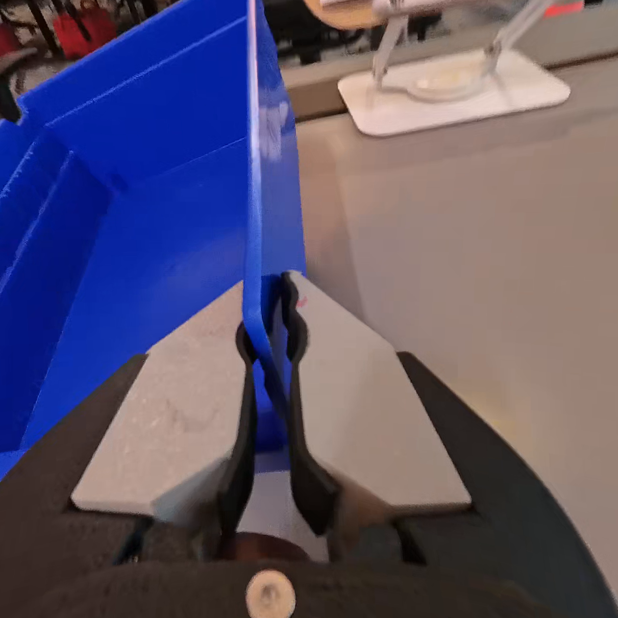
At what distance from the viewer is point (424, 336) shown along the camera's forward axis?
10.94 inches

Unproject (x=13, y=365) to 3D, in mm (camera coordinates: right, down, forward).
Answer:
(-180, 34, 233)

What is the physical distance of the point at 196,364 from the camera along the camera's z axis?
0.089 metres

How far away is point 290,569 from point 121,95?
0.353 metres

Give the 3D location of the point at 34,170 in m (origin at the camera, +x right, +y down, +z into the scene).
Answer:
(-0.207, -0.104, 0.292)

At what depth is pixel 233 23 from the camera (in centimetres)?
27.7

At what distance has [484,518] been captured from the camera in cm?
6.5

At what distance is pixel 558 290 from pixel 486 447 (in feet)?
0.848

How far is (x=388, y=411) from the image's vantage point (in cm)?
8.2

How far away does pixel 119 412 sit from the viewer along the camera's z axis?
0.077 metres

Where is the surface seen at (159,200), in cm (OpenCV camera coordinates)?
(-12.4, -8.8, 32.8)

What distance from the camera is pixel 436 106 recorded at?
477 mm

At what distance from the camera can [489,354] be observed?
265 mm

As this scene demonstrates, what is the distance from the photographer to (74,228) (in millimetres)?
310
